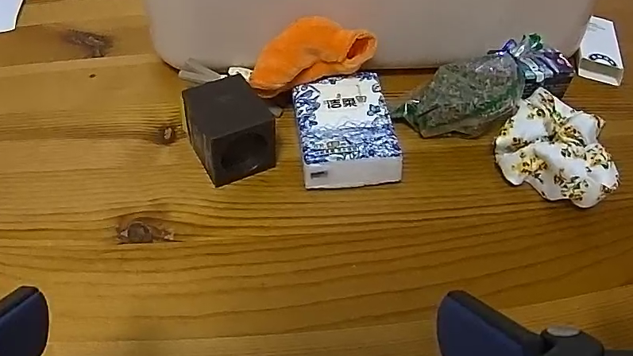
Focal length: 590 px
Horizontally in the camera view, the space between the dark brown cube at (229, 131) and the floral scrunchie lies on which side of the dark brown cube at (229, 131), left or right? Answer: right
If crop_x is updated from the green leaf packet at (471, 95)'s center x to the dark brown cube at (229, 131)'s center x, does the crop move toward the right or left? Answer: left
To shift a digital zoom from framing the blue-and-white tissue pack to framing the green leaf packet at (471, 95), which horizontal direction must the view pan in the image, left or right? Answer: right
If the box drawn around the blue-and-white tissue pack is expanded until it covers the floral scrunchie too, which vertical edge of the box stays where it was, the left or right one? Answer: left
